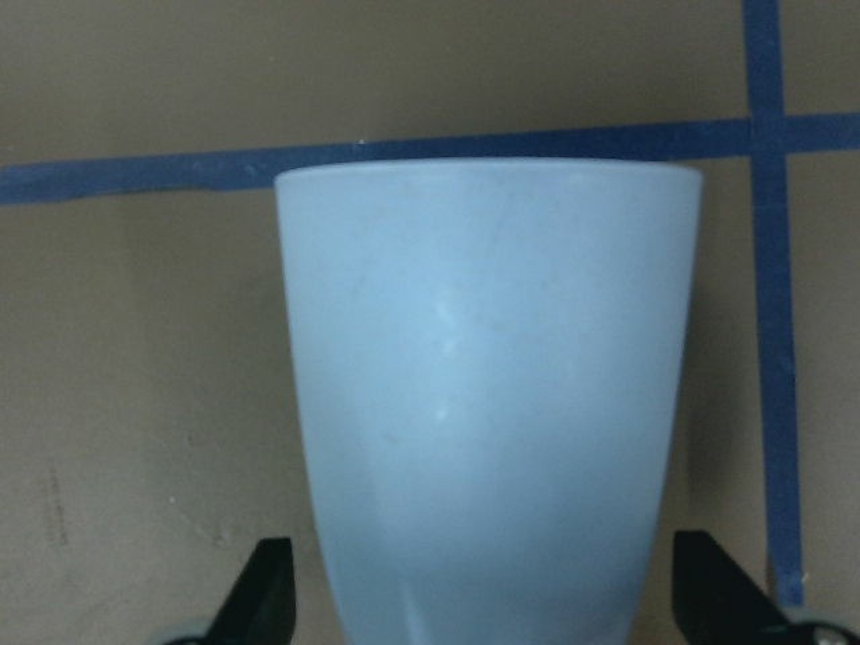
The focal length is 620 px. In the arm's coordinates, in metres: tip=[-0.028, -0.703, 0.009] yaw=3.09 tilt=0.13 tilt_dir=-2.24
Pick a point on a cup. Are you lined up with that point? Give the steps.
Cup: pixel (488, 308)
Going straight down, the gripper lands at: (475, 540)
Offset right in the picture ≈ -0.006 m (as if seen from straight overhead; perspective puts the point's pixel right of the landing spot)
Offset up in the picture ≈ 0.061 m
Picture right, in the arm's axes = (cos(yaw), sin(yaw)) = (cos(3.09), sin(3.09)) = (-0.999, 0.052)
Picture up, in the arm's axes = (-sin(yaw), cos(yaw)) = (-0.052, -0.999)
Move = offset right * picture right + offset up * picture up = -0.006 * (-0.999, 0.052) + 0.061 * (-0.052, -0.999) = (0.003, -0.061) m
Target = tip + move = (-0.028, -0.703) + (0.003, -0.061) = (-0.025, -0.764) m
Length of the move = sqrt(0.003^2 + (-0.061)^2) = 0.061 m
Lined up (within 0.02 m)? 0.061 >= 0.02, so no
